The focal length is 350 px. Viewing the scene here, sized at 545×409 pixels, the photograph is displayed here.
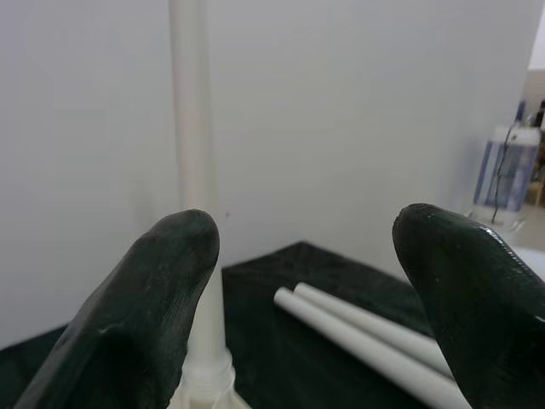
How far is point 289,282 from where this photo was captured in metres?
0.607

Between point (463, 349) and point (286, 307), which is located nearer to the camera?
point (463, 349)

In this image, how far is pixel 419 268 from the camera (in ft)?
0.284

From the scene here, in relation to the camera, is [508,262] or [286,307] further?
[286,307]

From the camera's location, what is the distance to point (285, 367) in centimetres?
41.5

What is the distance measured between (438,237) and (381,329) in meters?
0.419

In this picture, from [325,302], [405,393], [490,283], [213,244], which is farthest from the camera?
[325,302]

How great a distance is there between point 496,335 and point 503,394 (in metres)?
0.011

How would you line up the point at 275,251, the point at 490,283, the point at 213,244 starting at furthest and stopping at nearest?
1. the point at 275,251
2. the point at 213,244
3. the point at 490,283

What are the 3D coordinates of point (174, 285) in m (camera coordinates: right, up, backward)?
(-0.020, -0.016, -0.068)

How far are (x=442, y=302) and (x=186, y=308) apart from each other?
0.185 feet

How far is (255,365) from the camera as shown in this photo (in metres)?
0.411

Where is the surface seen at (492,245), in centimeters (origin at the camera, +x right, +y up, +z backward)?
(4.3, -0.8, -6.8)

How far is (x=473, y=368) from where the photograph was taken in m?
0.068

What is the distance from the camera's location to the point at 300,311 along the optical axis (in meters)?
0.507

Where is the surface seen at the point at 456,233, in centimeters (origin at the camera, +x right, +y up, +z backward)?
(3.9, -0.6, -7.4)

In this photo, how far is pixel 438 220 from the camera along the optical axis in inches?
3.25

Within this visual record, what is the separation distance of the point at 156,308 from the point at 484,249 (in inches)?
2.50

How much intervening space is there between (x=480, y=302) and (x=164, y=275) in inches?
2.35

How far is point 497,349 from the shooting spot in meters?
0.061

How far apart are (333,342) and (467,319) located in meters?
0.429

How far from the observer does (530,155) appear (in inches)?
50.05

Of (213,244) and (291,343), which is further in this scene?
(291,343)
